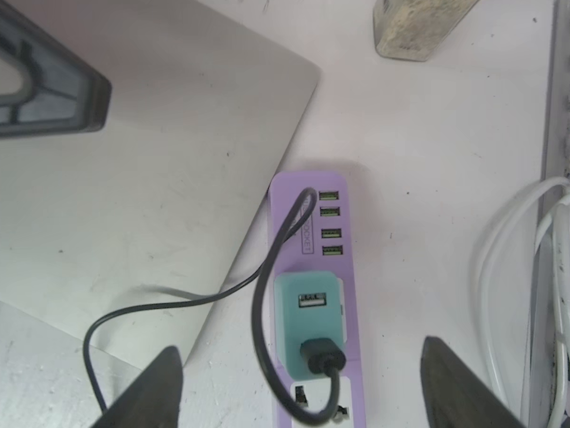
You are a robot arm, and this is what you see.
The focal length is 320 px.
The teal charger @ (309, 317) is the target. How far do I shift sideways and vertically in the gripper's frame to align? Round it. 1 centimeter right, then 4 centimeters down.
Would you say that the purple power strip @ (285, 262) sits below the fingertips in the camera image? No.
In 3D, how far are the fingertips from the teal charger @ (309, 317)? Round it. 7 centimeters.
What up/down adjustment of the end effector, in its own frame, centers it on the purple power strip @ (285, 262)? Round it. 4 centimeters down.
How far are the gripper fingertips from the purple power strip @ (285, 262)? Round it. 10 centimeters.
